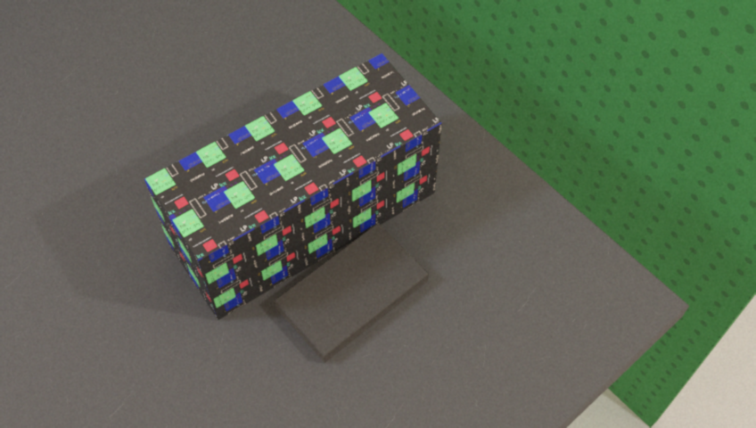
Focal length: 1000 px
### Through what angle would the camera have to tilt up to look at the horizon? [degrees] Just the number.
60

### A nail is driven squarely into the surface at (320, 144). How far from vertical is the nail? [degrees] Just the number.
0

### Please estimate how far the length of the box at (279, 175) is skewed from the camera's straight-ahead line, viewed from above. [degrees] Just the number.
56

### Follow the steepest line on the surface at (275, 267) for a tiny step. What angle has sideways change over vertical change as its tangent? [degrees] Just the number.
0

